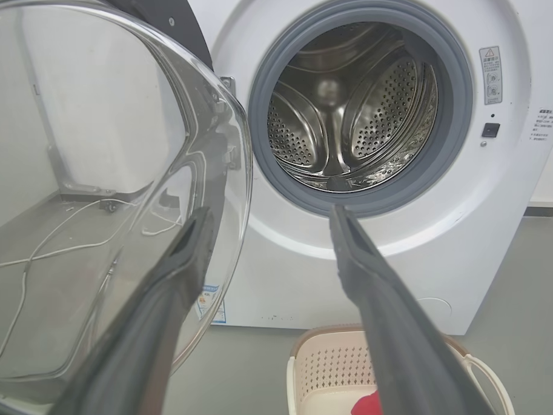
measured depth of the spot at (177,16): 292 mm
closer to viewer the spot at (552,227) vs the spot at (505,363): The spot at (505,363)
the spot at (545,182) observed depth: 1081 mm
